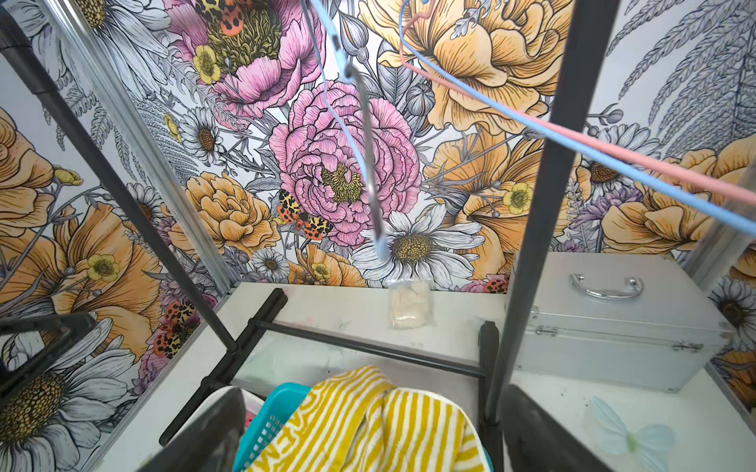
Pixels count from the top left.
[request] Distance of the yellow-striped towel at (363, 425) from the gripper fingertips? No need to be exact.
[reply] Roughly 336 millimeters.
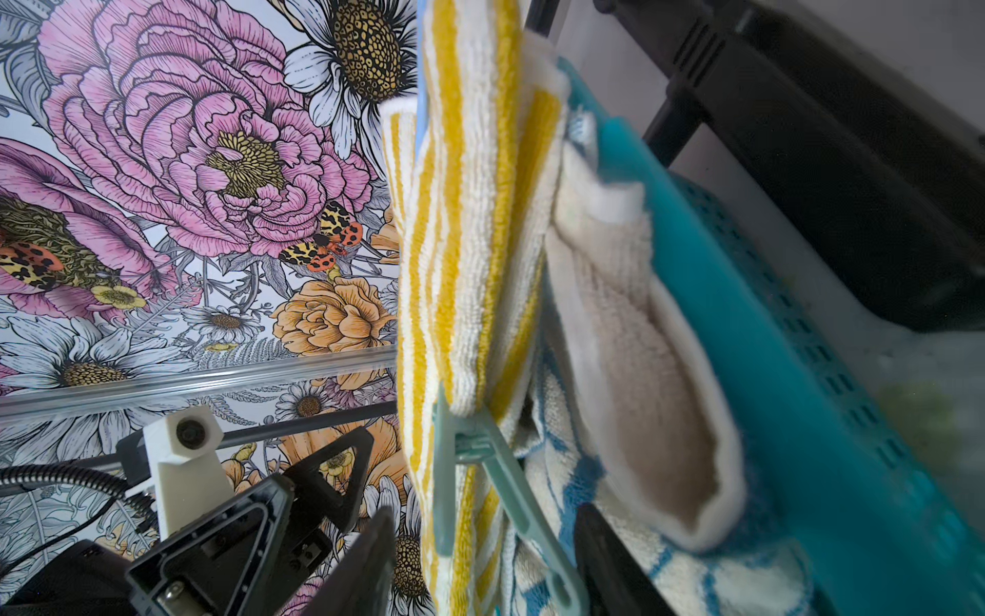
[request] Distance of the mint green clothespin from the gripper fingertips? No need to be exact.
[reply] Roughly 21 millimeters.
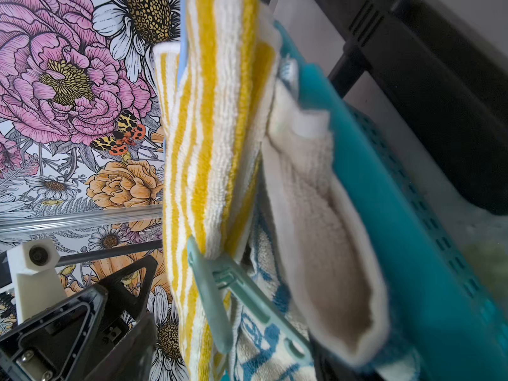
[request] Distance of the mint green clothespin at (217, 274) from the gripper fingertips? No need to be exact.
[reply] Roughly 21 millimeters.
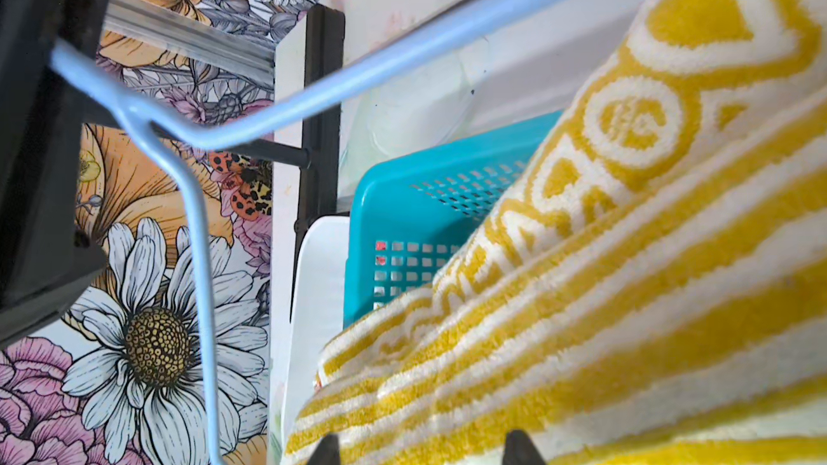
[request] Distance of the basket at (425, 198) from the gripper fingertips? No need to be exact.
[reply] Roughly 226 millimeters.
